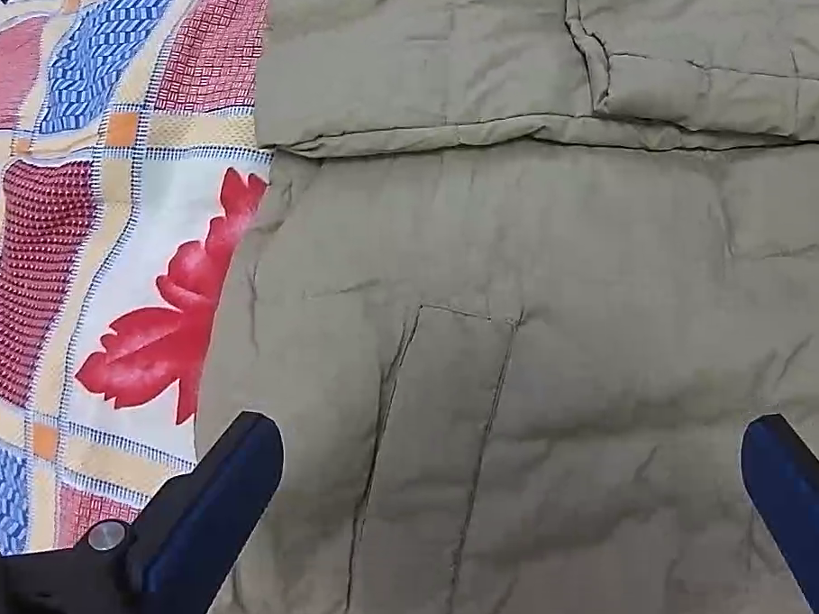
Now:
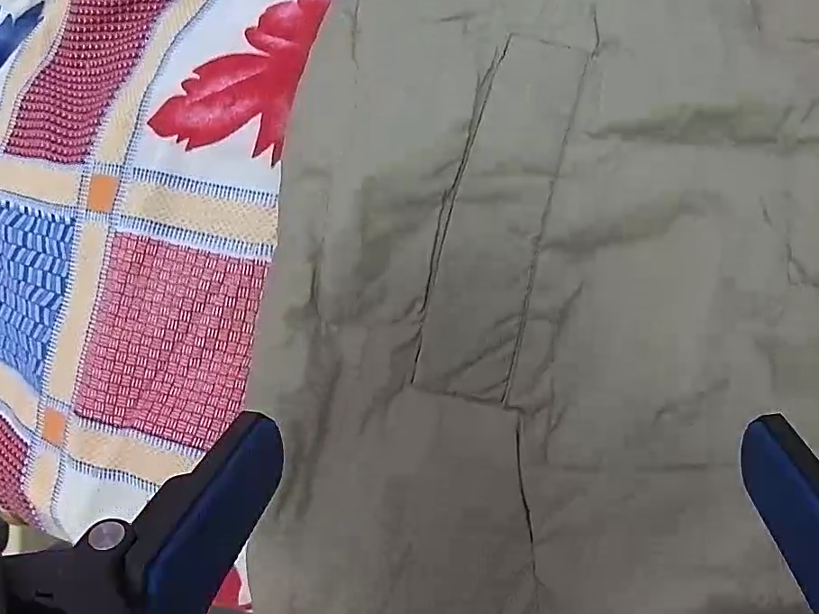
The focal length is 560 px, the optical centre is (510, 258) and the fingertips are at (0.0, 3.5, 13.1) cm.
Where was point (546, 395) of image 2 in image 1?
out of view
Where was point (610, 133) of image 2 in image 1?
[538, 435]
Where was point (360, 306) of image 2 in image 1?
[286, 604]
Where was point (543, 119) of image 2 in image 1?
[458, 420]
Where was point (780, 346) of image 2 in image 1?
out of view
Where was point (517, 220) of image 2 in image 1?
[433, 535]
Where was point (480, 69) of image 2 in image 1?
[385, 359]
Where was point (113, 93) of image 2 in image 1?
[45, 333]
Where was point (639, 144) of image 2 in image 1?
[574, 442]
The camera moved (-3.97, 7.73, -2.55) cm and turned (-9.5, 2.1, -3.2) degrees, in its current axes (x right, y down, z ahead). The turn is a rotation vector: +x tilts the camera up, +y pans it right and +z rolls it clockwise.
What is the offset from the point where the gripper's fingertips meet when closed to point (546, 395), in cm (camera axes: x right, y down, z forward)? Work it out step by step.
In image 1: out of view, so can't triangulate
Depth ~ 20.1 cm
Right of the camera = (x - centre x) * depth / focal length = (546 - 510) * 20.1 / 560 = 1.3 cm
Down from the camera = (y - centre y) * depth / focal length = (395 - 258) * 20.1 / 560 = 4.9 cm
From the fingertips = (right, down, depth) - fingertips = (1.3, 4.9, 20.1) - (0.0, 3.5, 13.1) = (1.3, 1.4, 7.0) cm
Is that point where the fingertips would close? no
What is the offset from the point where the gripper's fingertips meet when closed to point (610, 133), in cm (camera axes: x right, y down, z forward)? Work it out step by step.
In image 1: (538, 435)
Lens distortion: small
With the camera's turn undone = (538, 435) rotated by (9.5, -2.1, 3.2) degrees = (510, 338)
Disparity in y = 338 - 133 = 205 px
Pixels from centre = 338 - 258 = 80 px
Depth = (focal length * move down - pixels from centre * move ahead) / disparity = (560 * 7.73 - 80 * (-2.55)) / 205 = (4328.8 - (-204)) / 205 = 4532.8 / 205 = 22.1 cm
Right of the camera ~ 4.0 cm
Down from the camera ~ -5.1 cm
From the fingertips = (right, down, depth) - fingertips = (4.0, -5.1, 22.1) - (0.0, 3.5, 13.1) = (4.0, -8.6, 9.0) cm
Is that point where the fingertips would close? no
